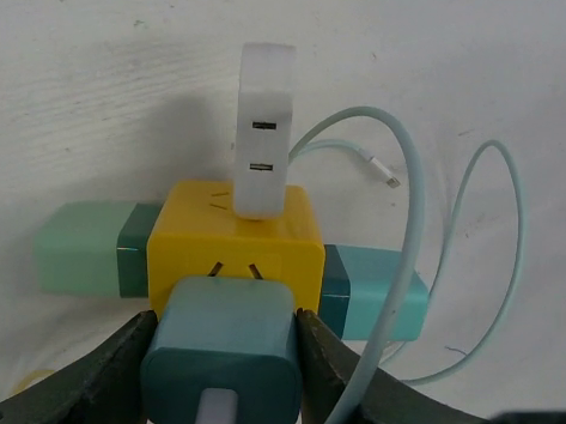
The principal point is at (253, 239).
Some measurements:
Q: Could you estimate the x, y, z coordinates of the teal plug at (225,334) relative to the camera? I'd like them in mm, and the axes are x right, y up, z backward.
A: (-7, -25, -122)
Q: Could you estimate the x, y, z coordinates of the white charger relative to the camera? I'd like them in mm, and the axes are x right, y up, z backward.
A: (3, 41, -134)
